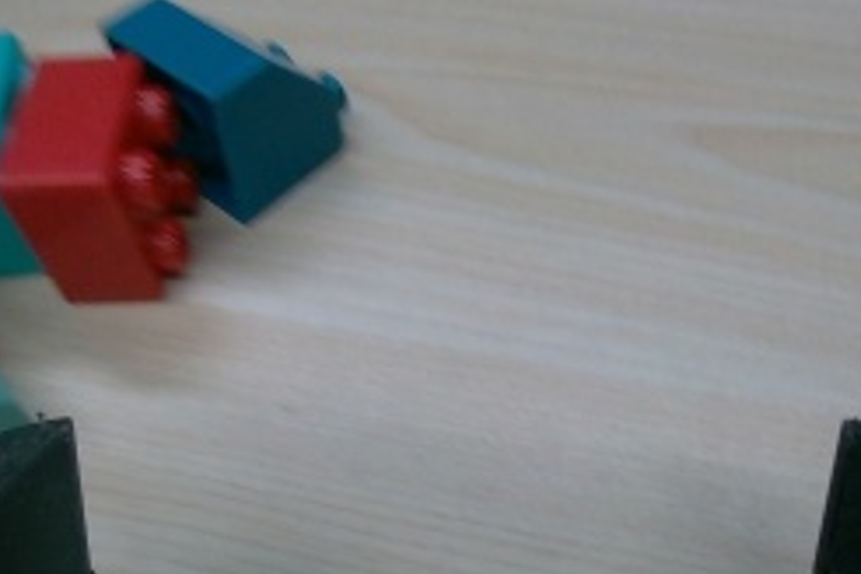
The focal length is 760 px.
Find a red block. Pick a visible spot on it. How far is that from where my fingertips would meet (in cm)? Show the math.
Where the fingertips would meet: at (443, 435), depth ≈ 11.2 cm
Red block: at (92, 190), depth ≈ 11.9 cm
Forward = object depth − fingertip depth = 11.9 − 11.2 = 0.7 cm
Right of the fingertips ≈ -5.5 cm
Down from the fingertips ≈ -3.8 cm
Distance = √(forward² + right² + down²) = √(0.7² + (-5.5)² + (-3.8)²) = 6.7 cm
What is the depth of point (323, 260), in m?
0.15
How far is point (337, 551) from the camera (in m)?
0.12
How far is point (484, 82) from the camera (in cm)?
17.4
